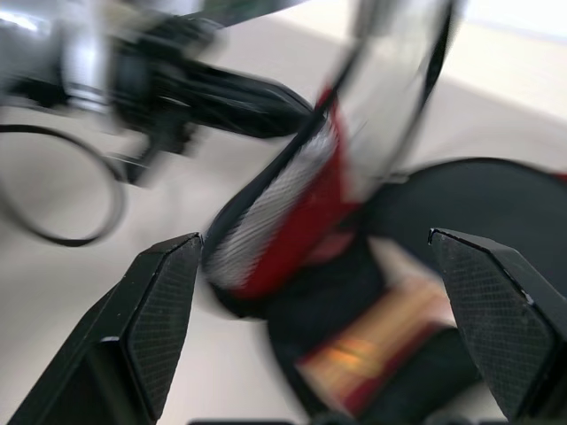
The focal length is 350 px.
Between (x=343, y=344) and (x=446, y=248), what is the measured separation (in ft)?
0.409

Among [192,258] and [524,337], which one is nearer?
[524,337]

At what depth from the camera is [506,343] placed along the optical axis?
7.1 cm

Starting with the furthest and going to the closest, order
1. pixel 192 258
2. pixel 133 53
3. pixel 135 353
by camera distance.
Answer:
1. pixel 133 53
2. pixel 192 258
3. pixel 135 353

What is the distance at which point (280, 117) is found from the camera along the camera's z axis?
19.9cm

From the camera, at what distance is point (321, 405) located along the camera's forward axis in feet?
0.626

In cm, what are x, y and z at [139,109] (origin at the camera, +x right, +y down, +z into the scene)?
(-7.8, -5.8, 19.4)

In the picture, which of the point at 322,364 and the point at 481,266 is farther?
the point at 322,364

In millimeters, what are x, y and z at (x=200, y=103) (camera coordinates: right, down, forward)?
(-44, -61, 196)

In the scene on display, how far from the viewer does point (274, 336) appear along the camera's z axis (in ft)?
0.723

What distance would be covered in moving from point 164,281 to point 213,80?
0.149m

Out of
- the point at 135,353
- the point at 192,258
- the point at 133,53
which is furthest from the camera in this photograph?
the point at 133,53

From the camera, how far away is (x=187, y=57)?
18.8 cm

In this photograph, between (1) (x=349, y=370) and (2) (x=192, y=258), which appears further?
(1) (x=349, y=370)

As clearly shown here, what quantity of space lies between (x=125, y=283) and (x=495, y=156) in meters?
0.365

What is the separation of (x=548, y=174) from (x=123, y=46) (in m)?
0.335

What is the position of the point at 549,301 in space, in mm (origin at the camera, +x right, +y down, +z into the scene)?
(51, 17, 65)

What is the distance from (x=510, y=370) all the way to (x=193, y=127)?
18.2 centimetres

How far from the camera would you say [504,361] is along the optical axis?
0.071 meters

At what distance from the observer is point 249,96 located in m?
0.197

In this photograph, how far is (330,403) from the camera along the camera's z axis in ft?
0.612

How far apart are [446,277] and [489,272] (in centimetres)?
2.3

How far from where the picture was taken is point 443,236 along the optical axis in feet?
0.330
